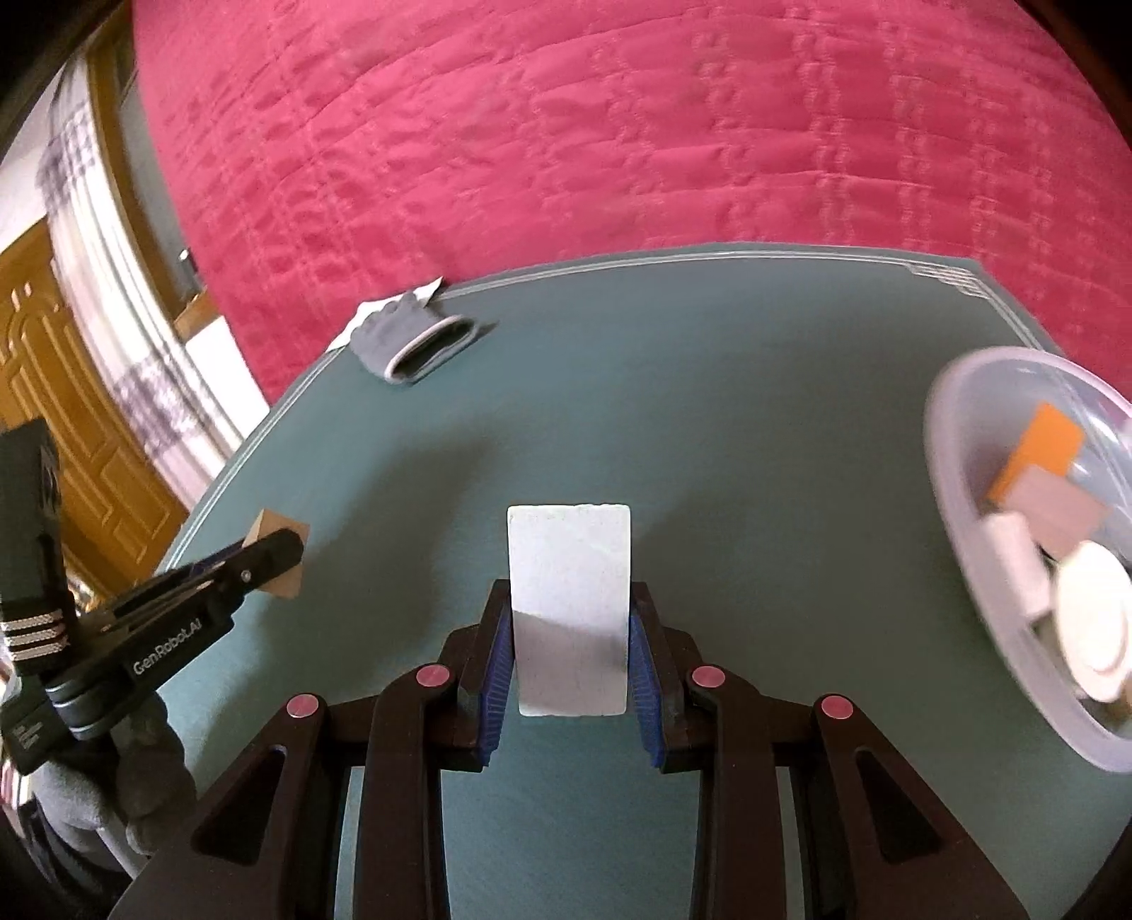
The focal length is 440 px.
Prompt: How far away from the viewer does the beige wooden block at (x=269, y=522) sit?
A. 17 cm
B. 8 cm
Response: A. 17 cm

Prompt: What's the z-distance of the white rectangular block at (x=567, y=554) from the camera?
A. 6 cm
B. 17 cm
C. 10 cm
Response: C. 10 cm

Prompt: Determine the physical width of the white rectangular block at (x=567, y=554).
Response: 3 cm

